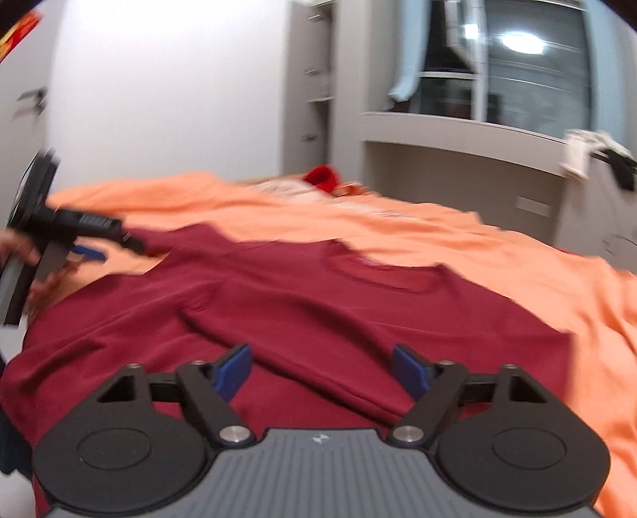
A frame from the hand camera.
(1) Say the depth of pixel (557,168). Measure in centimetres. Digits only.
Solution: 111.6
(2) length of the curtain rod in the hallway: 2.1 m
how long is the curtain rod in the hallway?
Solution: 2.1 m
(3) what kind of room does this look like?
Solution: it looks like a bedroom, with a bed in front of the camera.
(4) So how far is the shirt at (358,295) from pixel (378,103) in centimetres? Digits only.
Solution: 196.4
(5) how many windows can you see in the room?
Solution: there is one window, at the back on the right.
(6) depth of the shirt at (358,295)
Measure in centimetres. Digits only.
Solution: 33.9
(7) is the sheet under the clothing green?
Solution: no, it's orange.
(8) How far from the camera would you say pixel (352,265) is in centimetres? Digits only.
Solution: 40.6
